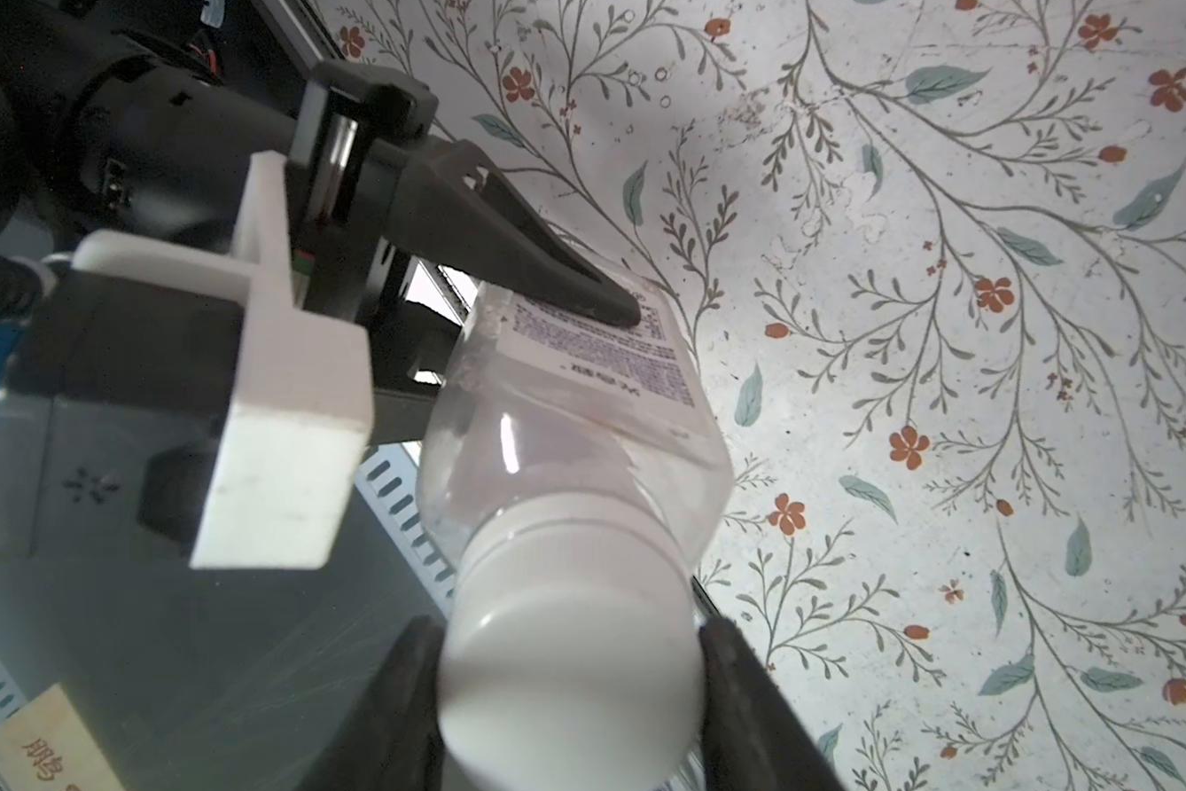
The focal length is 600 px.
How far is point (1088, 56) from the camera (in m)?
0.241
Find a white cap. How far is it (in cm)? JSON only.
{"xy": [569, 676], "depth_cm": 7.9}
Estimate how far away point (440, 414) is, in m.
0.147
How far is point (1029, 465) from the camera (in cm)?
26.7
